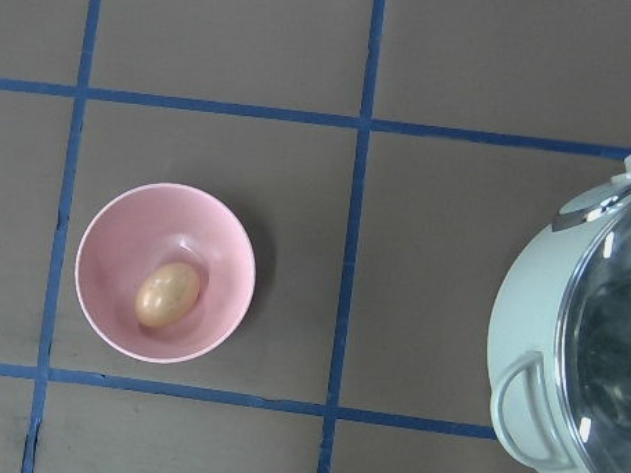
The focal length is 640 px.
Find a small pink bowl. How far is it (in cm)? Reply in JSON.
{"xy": [165, 223], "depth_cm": 51.3}
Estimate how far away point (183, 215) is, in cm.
50.5
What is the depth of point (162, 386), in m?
0.528
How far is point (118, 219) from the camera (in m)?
0.494
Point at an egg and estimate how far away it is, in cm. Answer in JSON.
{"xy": [168, 293], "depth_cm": 50.1}
